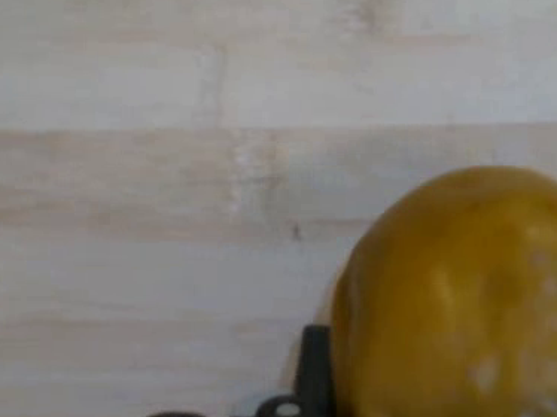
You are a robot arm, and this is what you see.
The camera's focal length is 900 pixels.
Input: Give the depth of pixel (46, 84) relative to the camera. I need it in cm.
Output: 23.1
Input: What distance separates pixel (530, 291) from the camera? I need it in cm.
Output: 13.9
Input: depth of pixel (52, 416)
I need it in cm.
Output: 20.9
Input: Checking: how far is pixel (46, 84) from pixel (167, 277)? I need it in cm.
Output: 6.0
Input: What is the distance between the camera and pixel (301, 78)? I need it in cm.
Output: 22.8
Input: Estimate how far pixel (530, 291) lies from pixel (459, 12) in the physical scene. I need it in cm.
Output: 11.1
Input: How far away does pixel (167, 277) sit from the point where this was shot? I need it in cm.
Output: 21.6
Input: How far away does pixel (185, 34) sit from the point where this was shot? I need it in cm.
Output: 23.3
